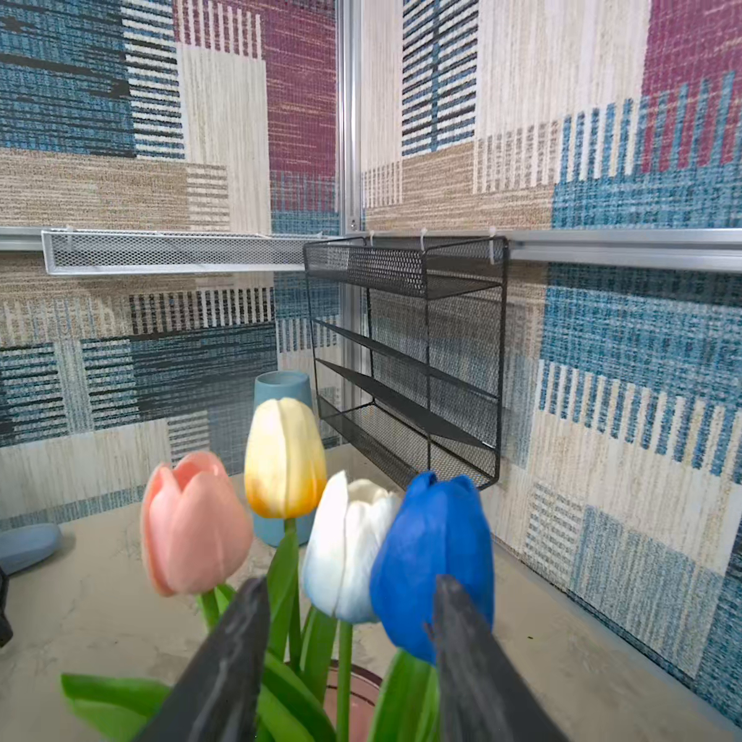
If we keep only the pixel columns to the left of the leaf at column 321, row 635's center, is the short blue tulip at column 437, row 539's center kept?
[1] no
[2] yes
-> 1
Were the wrist camera rolled upside down about its lens axis, would the short blue tulip at column 437, row 539 show up to the right or left of the leaf at column 321, row 635?
[1] right
[2] left
-> 2
If you rotated this photo by 180 degrees, would the white tulip at column 358, row 508 be the lower of the two, compared with the leaf at column 321, row 635?
[1] yes
[2] no
-> 1
With two side-by-side cameras at this spot, which would have the bigger pixel offset between views: the leaf at column 321, row 635 or the short blue tulip at column 437, row 539?
[1] the short blue tulip
[2] the leaf
-> 1
